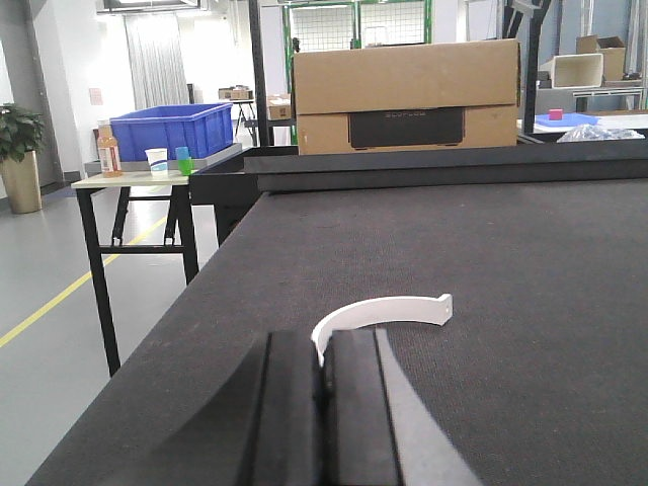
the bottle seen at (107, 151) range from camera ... 168.7 cm
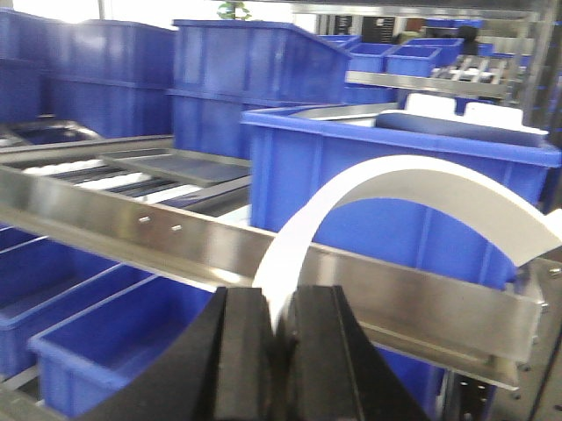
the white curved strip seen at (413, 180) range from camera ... 18.3 cm
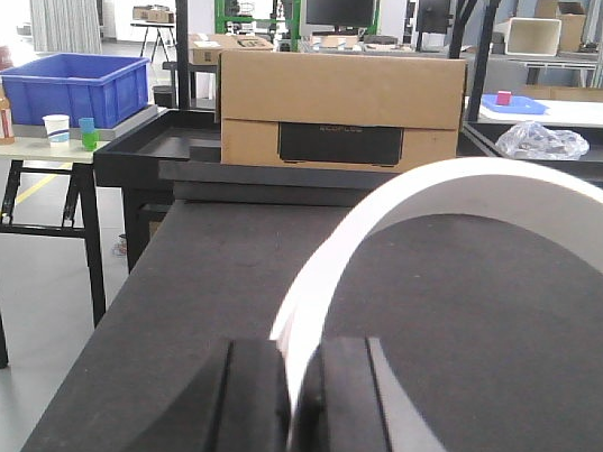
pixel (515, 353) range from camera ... 67.7 cm
